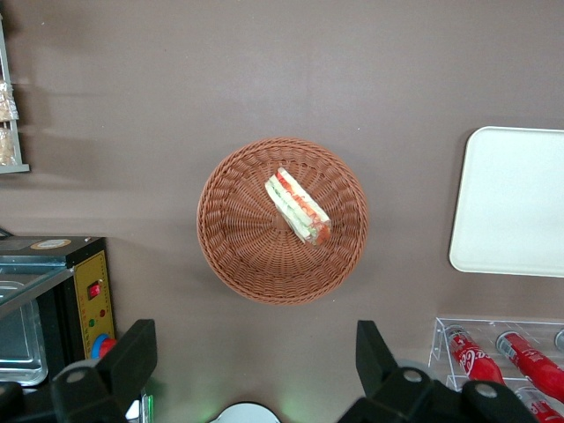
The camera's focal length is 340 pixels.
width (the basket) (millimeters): 289
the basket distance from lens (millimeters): 634
